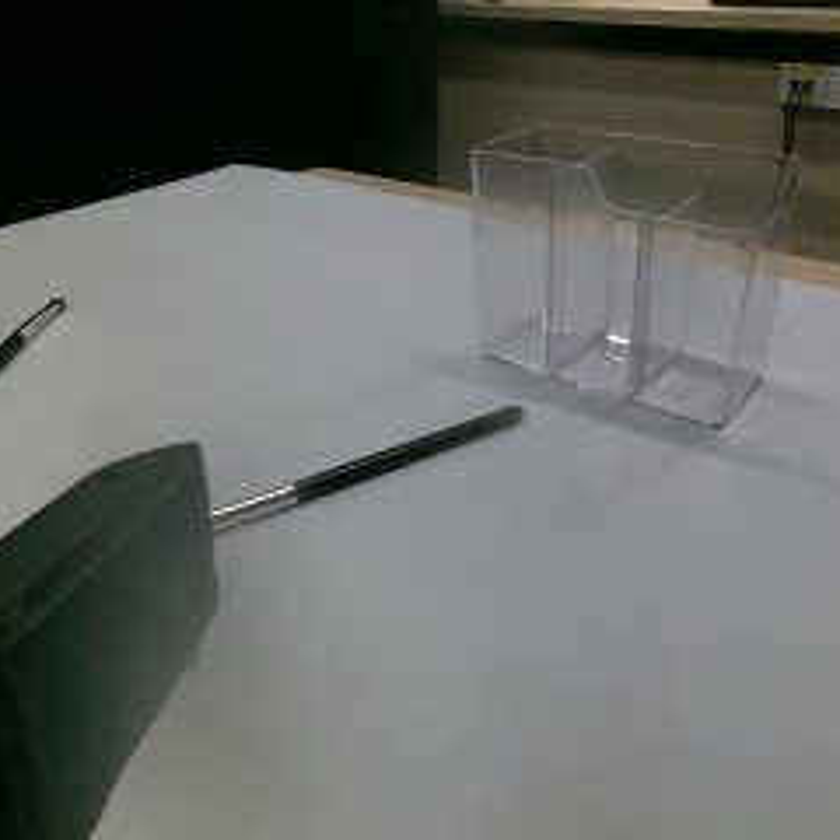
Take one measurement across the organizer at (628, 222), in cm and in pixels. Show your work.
Actual size ~ 11.5 cm
Edges: (605, 393), (639, 136)
Apparent size = sqrt((639 - 605)**2 + (393 - 136)**2) = 259 px
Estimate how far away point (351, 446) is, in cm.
31.2
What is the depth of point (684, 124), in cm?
151.8
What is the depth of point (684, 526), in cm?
26.6
